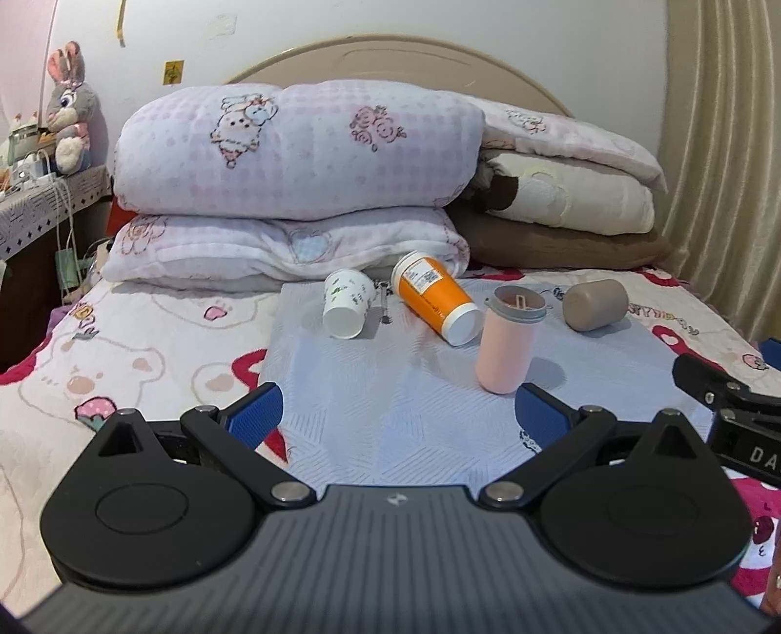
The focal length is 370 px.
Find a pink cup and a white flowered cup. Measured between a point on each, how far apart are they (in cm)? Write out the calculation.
Pink cup: at (516, 311), depth ≈ 33.9 cm
White flowered cup: at (351, 291), depth ≈ 47.5 cm
Difference across the image ≈ 17.6 cm
Depth difference = 47.5 - 33.9 = 13.6 cm
Distance = √(difference across the image² + depth difference²) = √(17.6² + 13.6²) = 22.2 cm
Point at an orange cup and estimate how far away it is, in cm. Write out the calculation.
Position in the image: (421, 280)
Edge pixels: (419, 316), (455, 280)
Apparent size = √((455 - 419)² + (316 - 280)²) = 51 px
Physical size ≈ 6.9 cm
Distance from the camera = focal length × physical size / apparent size = 370 × 6.9 / 51 = 50.1 cm
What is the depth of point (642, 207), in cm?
73.3
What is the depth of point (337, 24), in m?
0.878
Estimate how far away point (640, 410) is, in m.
0.369
